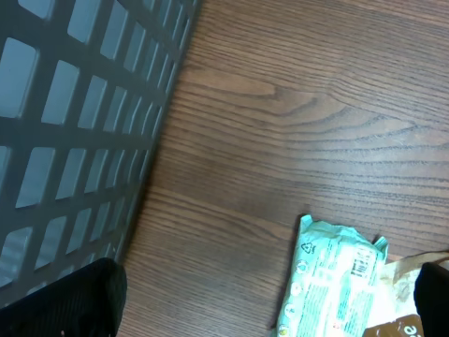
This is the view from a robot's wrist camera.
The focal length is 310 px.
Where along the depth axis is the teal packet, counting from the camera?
The teal packet lies at roughly 25.7 centimeters from the camera.
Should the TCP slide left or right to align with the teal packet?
Relative to the gripper, the teal packet is on the right.
